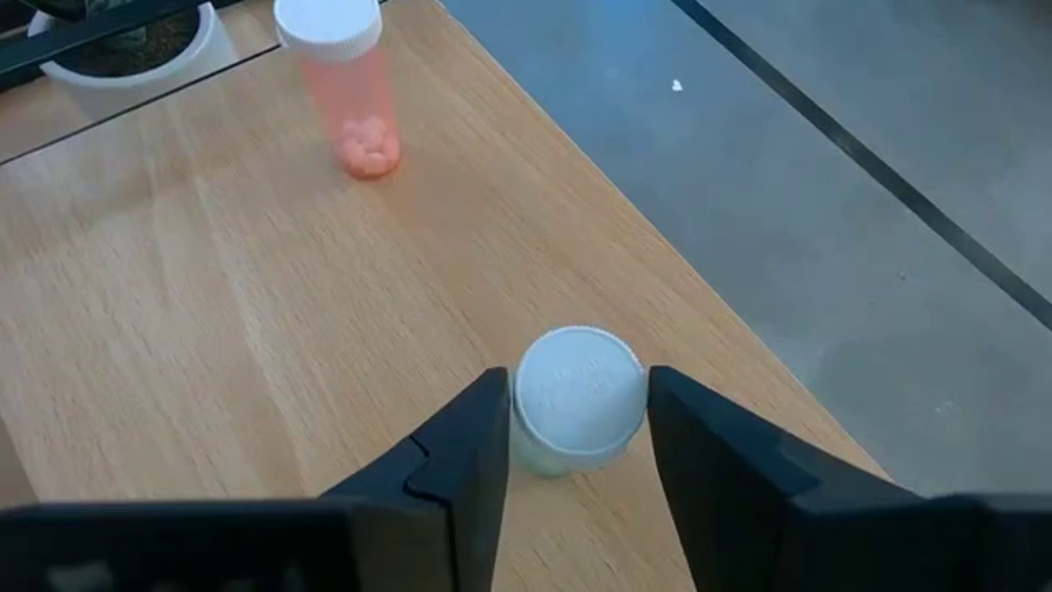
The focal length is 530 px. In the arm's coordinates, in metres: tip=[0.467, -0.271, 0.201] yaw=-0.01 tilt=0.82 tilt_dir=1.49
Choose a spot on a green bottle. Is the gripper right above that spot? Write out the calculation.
Green bottle: at (577, 392)
Where the gripper would land: (588, 387)
Offset right in the picture ≈ -0.004 m
Offset up in the picture ≈ -0.004 m
Picture right, in the arm's axes = (cos(yaw), sin(yaw)) = (cos(-0.01), sin(-0.01)) = (1.000, -0.010)
Picture up, in the arm's axes = (-sin(yaw), cos(yaw)) = (0.010, 1.000)
Move = offset right * picture right + offset up * picture up = -0.004 * (1.000, -0.010) + (-0.004) * (0.010, 1.000) = (-0.004, -0.004) m
New position = tip + move = (0.467, -0.271) + (-0.004, -0.004) = (0.463, -0.275) m
Distance to move = sqrt((-0.004)^2 + (-0.004)^2) = 0.006 m
Lined up (within 0.02 m)? 0.006 < 0.02, so yes
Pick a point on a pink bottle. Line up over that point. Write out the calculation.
Pink bottle: at (350, 91)
Where the gripper would land: (588, 387)
Offset right in the picture ≈ -0.064 m
Offset up in the picture ≈ 0.088 m
Picture right, in the arm's axes = (cos(yaw), sin(yaw)) = (cos(-0.01), sin(-0.01)) = (1.000, -0.010)
Picture up, in the arm's axes = (-sin(yaw), cos(yaw)) = (0.010, 1.000)
Move = offset right * picture right + offset up * picture up = -0.064 * (1.000, -0.010) + 0.088 * (0.010, 1.000) = (-0.063, 0.089) m
New position = tip + move = (0.467, -0.271) + (-0.063, 0.089) = (0.404, -0.182) m
Distance to move = sqrt((-0.063)^2 + 0.089^2) = 0.109 m
Already lined up (within 0.02 m)? 0.109 >= 0.02, so no
